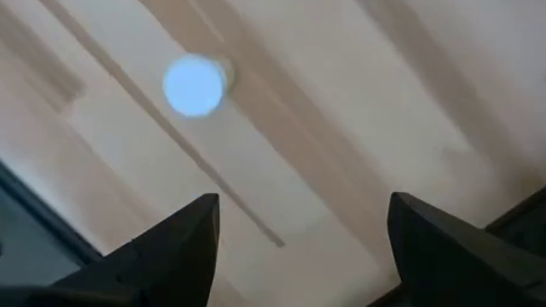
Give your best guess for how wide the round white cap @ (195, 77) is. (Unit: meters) about 0.029 m
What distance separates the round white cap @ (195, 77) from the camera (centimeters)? about 17.8 cm
